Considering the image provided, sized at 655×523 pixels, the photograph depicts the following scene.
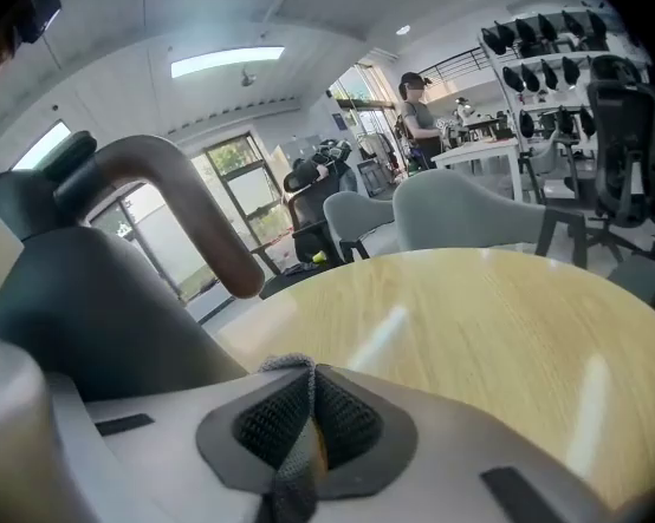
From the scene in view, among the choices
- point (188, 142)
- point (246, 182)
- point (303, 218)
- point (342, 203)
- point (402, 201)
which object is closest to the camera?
point (402, 201)

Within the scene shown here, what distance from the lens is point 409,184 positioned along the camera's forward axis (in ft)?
1.55

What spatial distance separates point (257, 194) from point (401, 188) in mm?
3292

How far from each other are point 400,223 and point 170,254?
343.6 centimetres

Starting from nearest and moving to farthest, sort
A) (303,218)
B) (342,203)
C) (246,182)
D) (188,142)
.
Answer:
(342,203)
(303,218)
(188,142)
(246,182)

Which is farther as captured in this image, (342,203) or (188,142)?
(188,142)

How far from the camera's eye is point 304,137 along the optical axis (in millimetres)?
2825

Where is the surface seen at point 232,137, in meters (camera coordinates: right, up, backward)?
(-1.715, 2.350, -2.724)

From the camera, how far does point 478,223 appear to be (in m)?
0.45

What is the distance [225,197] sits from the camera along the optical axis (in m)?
2.78

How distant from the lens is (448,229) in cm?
47.8

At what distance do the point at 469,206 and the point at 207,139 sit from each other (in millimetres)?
3596

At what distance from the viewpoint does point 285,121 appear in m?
3.02

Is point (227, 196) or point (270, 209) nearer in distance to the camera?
point (227, 196)

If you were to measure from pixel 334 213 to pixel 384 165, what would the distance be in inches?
156.73

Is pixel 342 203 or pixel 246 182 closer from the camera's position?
pixel 342 203

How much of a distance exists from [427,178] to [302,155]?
292.3 cm

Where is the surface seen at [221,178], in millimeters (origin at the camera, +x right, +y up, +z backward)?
(-1828, 1492, -2711)

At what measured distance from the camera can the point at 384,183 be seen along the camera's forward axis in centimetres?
402.3

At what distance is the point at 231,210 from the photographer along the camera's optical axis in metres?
2.85

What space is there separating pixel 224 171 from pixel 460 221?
138.03 inches

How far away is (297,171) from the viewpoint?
3.995 feet

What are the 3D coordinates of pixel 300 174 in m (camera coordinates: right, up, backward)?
(-0.182, 0.625, -1.203)
